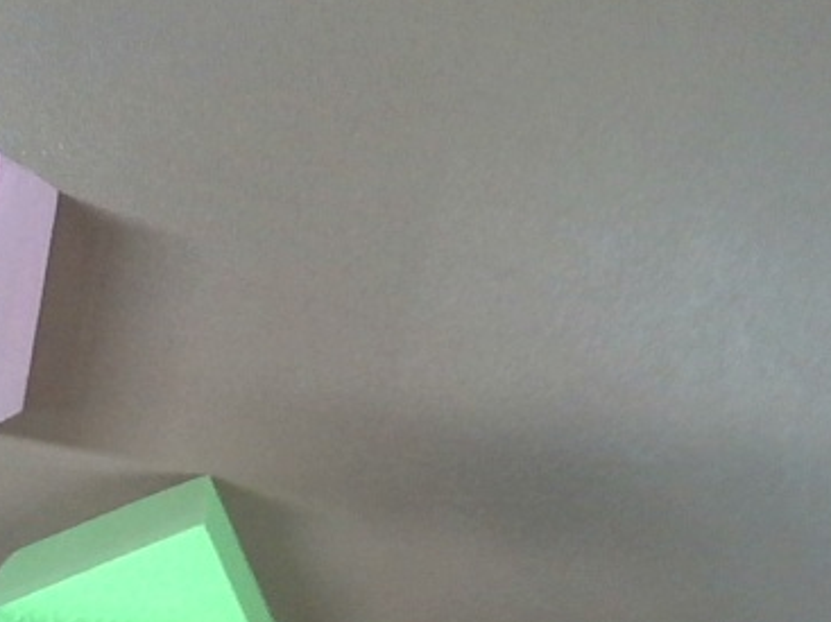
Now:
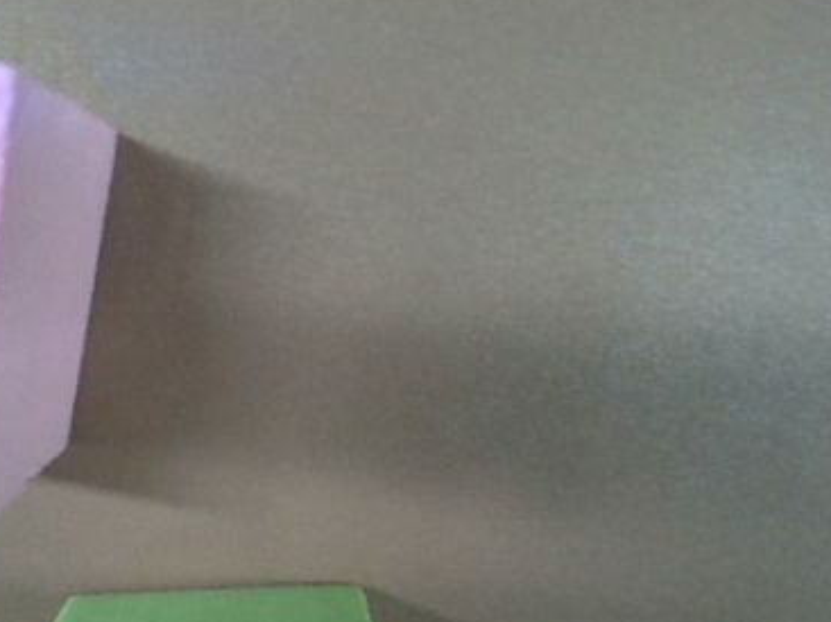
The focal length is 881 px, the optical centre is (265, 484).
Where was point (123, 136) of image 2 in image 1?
[62, 194]
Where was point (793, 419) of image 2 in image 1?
[527, 387]
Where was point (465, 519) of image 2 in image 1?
[307, 460]
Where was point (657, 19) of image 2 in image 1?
[416, 121]
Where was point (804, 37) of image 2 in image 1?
[511, 134]
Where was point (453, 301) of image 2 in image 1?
[291, 307]
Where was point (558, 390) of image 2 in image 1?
[366, 367]
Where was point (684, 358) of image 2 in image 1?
[451, 345]
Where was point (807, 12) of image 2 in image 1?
[511, 119]
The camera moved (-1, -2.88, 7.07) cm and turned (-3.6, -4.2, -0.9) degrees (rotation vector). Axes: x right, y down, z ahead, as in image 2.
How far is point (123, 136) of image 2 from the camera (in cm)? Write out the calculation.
Match in image 1: (62, 194)
Lens distortion: small
With the camera's turn undone = (62, 194) rotated by (3.6, 4.2, 0.9) degrees = (130, 133)
Shift in x = 130 − 123 = 7 px, too small to triangulate
Depth by eye ≈ 15.8 cm
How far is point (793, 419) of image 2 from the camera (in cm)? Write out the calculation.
Match in image 1: (527, 387)
Lens distortion: small
With the camera's turn undone = (527, 387) rotated by (3.6, 4.2, 0.9) degrees = (604, 332)
Shift in x = 604 − 793 = -189 px
Pixels from centre = 604 − 265 = 339 px
Depth = (focal length × move right − pixels from centre × move ahead) / shift = (881 × (-1) − 339 × 7.07) / (-189) = (-881 − 2396.73) / (-189) = -3277.73 / (-189) = 17.3 cm
